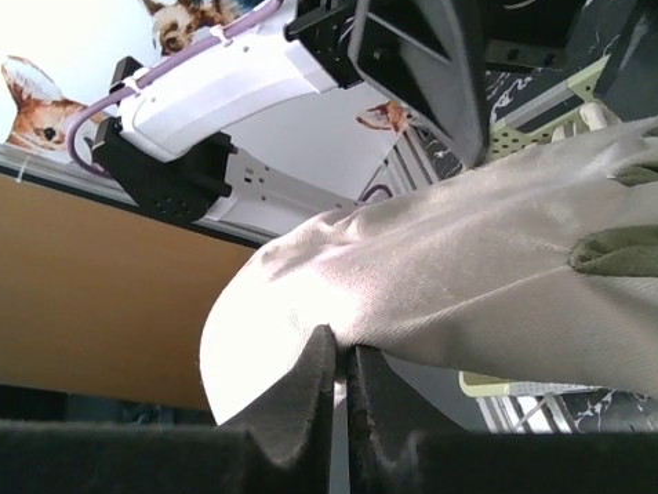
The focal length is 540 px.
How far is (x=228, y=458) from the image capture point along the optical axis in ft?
0.105

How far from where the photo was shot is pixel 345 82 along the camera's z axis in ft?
1.192

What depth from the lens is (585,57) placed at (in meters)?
0.617

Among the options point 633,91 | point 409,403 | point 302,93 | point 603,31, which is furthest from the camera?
point 603,31

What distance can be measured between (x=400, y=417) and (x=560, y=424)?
1.657 feet

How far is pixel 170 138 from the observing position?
1.435 feet

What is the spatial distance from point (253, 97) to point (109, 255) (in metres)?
0.842

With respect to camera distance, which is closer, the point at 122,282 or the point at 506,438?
the point at 506,438

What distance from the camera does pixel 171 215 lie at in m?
0.514

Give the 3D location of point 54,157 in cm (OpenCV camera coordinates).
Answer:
(-41.3, -13.4, 83.2)

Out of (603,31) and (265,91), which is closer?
(265,91)

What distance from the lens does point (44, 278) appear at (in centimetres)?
114.3

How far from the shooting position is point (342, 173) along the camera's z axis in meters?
0.961

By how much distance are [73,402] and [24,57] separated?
221.3 cm

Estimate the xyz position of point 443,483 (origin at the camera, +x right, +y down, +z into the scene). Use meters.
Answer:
(0.007, 0.014, 0.030)

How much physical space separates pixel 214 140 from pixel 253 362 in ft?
1.238

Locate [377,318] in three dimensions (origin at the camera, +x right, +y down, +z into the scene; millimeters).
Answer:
(12, 17, 132)

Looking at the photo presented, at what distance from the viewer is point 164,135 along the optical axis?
43.6 cm

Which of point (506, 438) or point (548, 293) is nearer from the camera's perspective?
point (506, 438)

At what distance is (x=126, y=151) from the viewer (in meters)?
0.442

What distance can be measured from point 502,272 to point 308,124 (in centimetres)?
77.5

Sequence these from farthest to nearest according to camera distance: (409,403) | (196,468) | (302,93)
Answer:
(302,93), (409,403), (196,468)

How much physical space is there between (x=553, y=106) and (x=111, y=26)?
1.851ft
